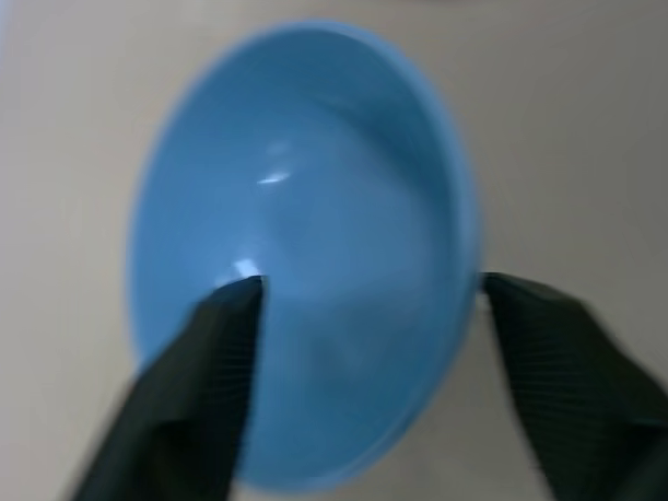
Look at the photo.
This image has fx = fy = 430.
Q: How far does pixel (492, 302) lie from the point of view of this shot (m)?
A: 0.096
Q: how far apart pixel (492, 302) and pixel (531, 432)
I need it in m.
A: 0.028
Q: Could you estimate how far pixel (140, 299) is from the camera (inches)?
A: 6.5
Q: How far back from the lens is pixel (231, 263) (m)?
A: 0.175
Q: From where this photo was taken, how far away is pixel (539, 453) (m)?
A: 0.076
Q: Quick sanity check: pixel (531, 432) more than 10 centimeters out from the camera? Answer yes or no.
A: No.
